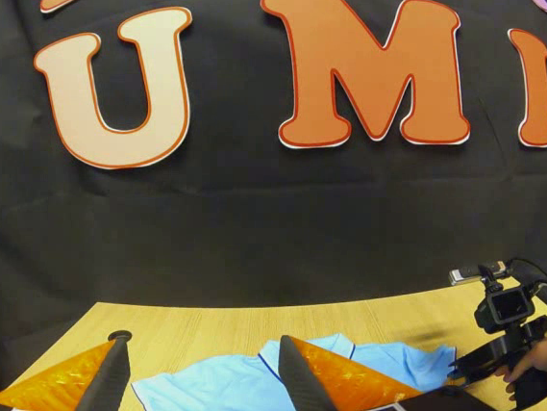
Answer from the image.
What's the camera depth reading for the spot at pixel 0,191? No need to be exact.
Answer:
About 18 inches from the camera.
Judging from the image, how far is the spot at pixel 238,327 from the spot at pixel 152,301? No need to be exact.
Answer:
Approximately 9 inches.
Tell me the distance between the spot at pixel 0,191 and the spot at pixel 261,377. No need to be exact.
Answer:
Straight line: 26 inches.
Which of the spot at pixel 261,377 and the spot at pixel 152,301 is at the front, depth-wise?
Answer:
The spot at pixel 261,377 is closer.
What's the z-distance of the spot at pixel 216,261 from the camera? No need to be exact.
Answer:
It's roughly 24 inches from the lens.
